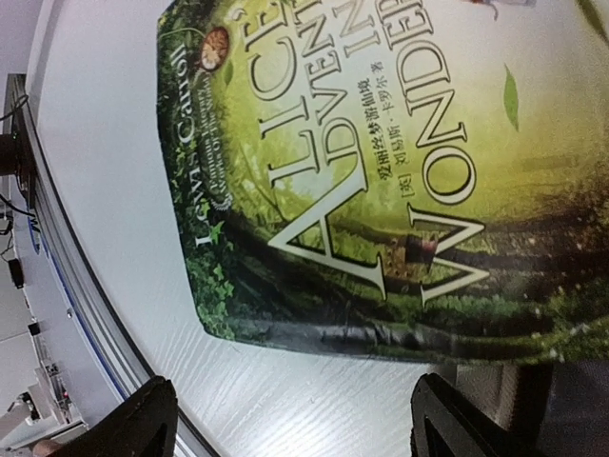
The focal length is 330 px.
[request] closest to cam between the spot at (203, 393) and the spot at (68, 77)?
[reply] the spot at (203, 393)
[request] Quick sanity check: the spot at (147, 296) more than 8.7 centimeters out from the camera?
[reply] yes
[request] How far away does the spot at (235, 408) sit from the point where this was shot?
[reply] 16.6 centimeters
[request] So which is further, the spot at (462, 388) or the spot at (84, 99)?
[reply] the spot at (84, 99)
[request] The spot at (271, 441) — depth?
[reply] 15.3 centimeters
